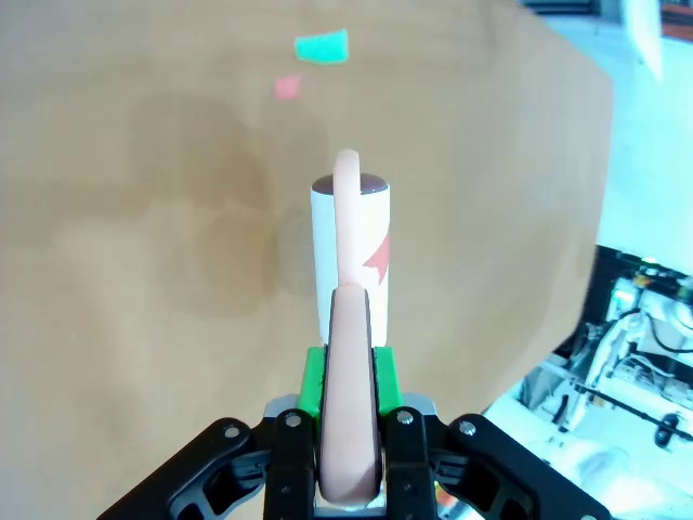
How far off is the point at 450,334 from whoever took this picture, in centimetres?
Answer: Around 43.7 cm
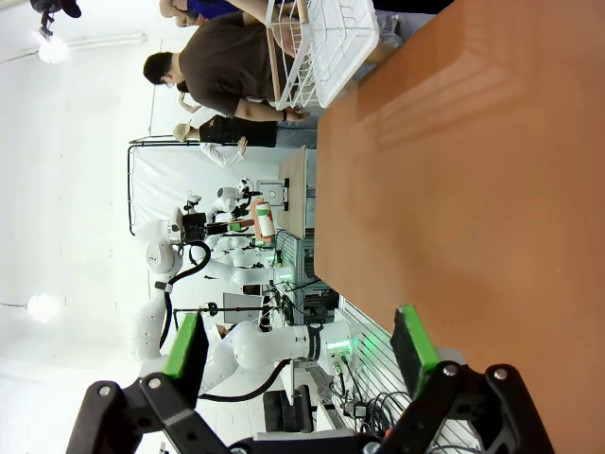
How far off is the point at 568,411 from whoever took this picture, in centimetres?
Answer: Around 24.4 cm
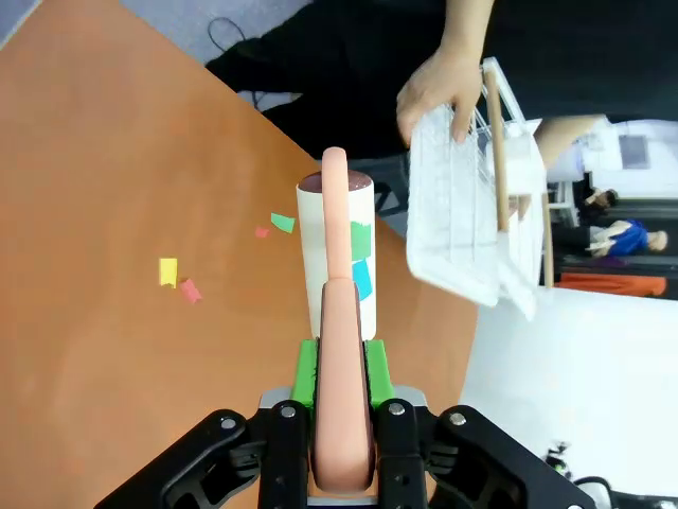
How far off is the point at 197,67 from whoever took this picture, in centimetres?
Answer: Around 41.0 cm
